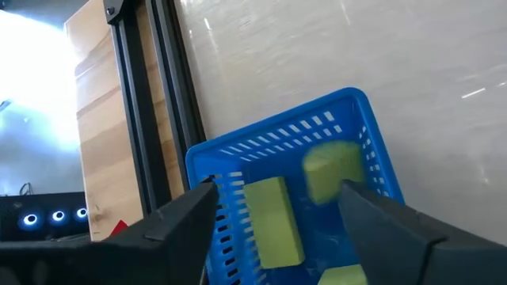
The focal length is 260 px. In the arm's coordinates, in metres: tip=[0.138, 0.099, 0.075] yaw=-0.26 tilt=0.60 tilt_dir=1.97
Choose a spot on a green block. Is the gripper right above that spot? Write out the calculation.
Green block: pixel (333, 168)
Where the gripper would land: (306, 184)
Error right in the picture ≈ 0.016 m
Error up in the picture ≈ 0.010 m
Picture right, in the arm's axes = (cos(yaw), sin(yaw)) = (cos(-0.26), sin(-0.26)) = (0.966, -0.257)
Picture up, in the arm's axes = (-sin(yaw), cos(yaw)) = (0.257, 0.966)
Move = error right × picture right + error up × picture up = 0.016 × (0.966, -0.257) + 0.010 × (0.257, 0.966) = (0.018, 0.006) m
New position = tip + move = (0.138, 0.099) + (0.018, 0.006) = (0.156, 0.105) m
Distance to move = √(0.018² + 0.006²) = 0.019 m
Lined up (within 0.02 m)? 0.019 < 0.02, so yes
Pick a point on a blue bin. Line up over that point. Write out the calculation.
Blue bin: pixel (237, 154)
Where the gripper would land: (306, 184)
Error right in the picture ≈ -0.047 m
Error up in the picture ≈ 0.021 m
Picture right, in the arm's axes = (cos(yaw), sin(yaw)) = (cos(-0.26), sin(-0.26)) = (0.966, -0.257)
Picture up, in the arm's axes = (-sin(yaw), cos(yaw)) = (0.257, 0.966)
Move = error right × picture right + error up × picture up = -0.047 × (0.966, -0.257) + 0.021 × (0.257, 0.966) = (-0.040, 0.032) m
New position = tip + move = (0.138, 0.099) + (-0.040, 0.032) = (0.098, 0.131) m
Distance to move = √((-0.040)² + 0.032²) = 0.051 m
Lined up before moving (within 0.02 m)? 0.051 ≥ 0.02, so no
